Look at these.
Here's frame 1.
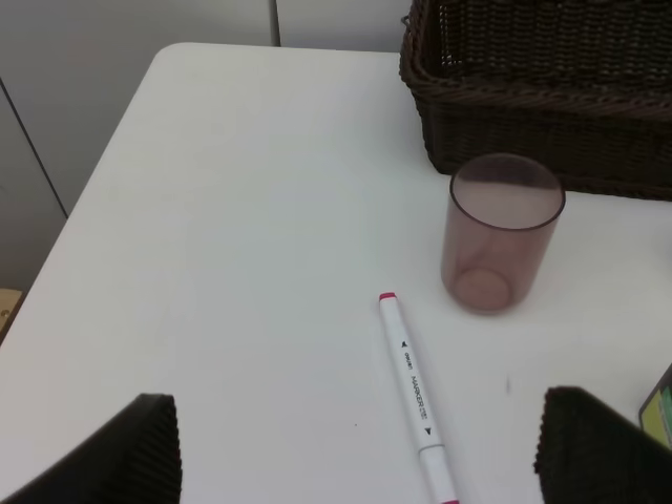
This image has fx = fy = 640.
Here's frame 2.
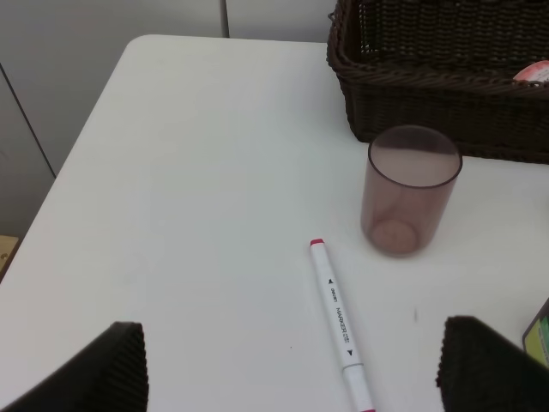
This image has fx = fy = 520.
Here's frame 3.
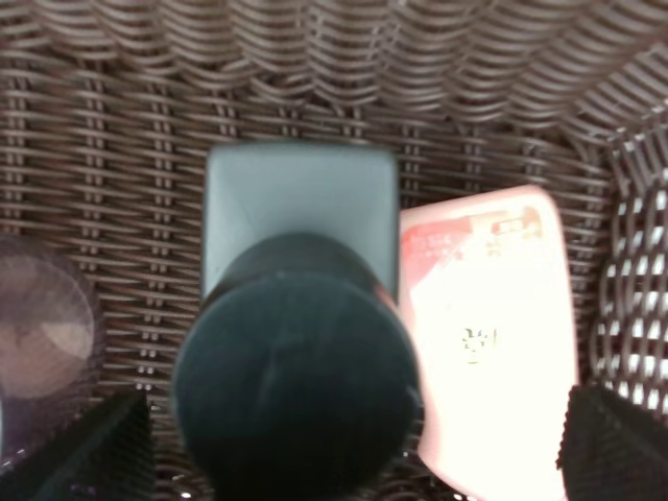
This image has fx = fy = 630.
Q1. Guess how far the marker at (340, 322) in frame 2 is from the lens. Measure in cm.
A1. 35.9

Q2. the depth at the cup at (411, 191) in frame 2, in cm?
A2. 34.3

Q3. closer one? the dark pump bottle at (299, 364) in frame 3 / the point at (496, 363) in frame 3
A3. dark pump bottle at (299, 364) in frame 3

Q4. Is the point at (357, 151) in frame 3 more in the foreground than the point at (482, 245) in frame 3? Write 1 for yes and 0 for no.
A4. 1

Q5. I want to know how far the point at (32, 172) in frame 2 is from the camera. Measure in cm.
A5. 91.5

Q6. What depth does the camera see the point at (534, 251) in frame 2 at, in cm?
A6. 40.6

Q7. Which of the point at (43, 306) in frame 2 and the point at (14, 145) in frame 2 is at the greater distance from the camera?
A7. point at (14, 145) in frame 2

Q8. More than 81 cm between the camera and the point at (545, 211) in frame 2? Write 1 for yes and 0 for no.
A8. 0

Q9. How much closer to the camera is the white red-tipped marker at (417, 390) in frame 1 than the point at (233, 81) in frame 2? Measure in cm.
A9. 19.8

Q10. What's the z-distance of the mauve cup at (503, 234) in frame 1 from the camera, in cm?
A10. 34.3

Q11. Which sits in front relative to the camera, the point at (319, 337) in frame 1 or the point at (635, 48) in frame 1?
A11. point at (319, 337) in frame 1

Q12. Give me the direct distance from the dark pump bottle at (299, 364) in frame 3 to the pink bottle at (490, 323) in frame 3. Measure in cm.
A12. 11.2

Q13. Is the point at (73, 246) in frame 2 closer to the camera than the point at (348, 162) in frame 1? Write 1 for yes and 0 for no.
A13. 1

